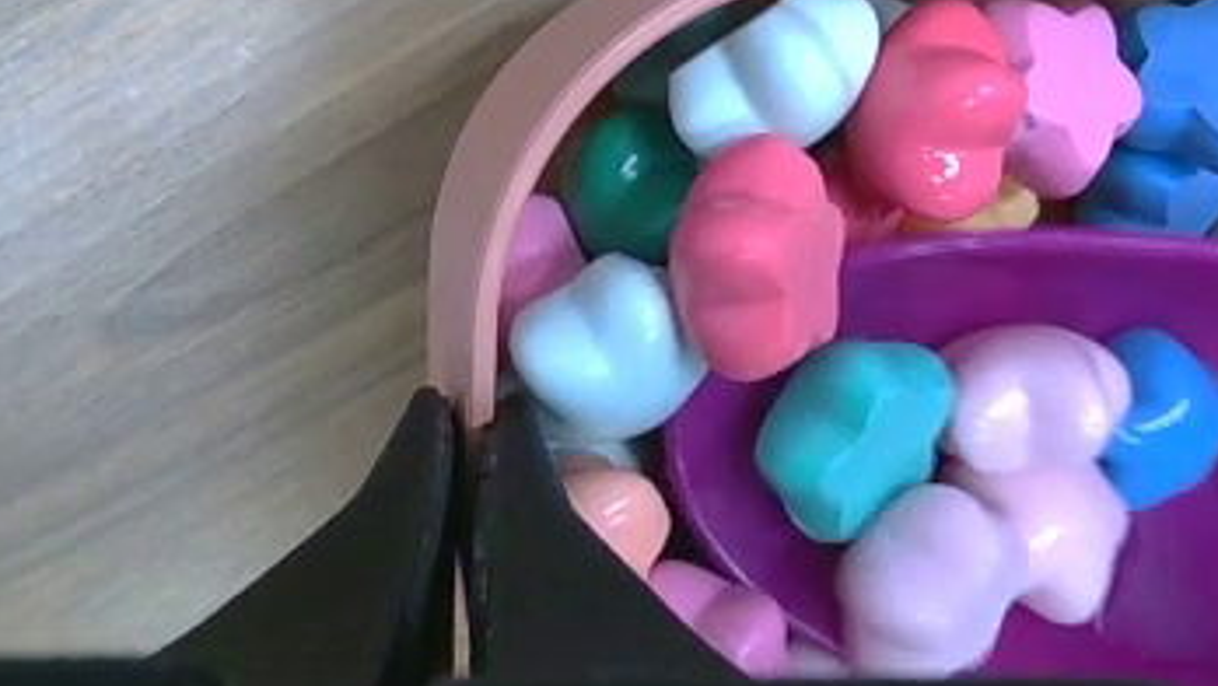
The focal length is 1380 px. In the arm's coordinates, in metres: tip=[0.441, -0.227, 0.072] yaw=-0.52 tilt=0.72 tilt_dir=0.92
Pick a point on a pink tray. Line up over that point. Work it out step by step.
Pink tray: at (544, 89)
Where the gripper would land: (452, 321)
Gap right in the picture: about 0.008 m
Gap up in the picture: about 0.036 m
Picture right, in the arm's axes = (cos(yaw), sin(yaw)) = (cos(-0.52), sin(-0.52)) = (0.868, -0.497)
Picture up, in the arm's axes = (-sin(yaw), cos(yaw)) = (0.497, 0.868)
Move = gap right * picture right + gap up * picture up = 0.008 * (0.868, -0.497) + 0.036 * (0.497, 0.868) = (0.025, 0.027) m
Goal = tip + move = (0.441, -0.227) + (0.025, 0.027) = (0.466, -0.200) m
Length of the move = sqrt(0.025^2 + 0.027^2) = 0.037 m
Already lined up (within 0.02 m)? 0.037 >= 0.02, so no
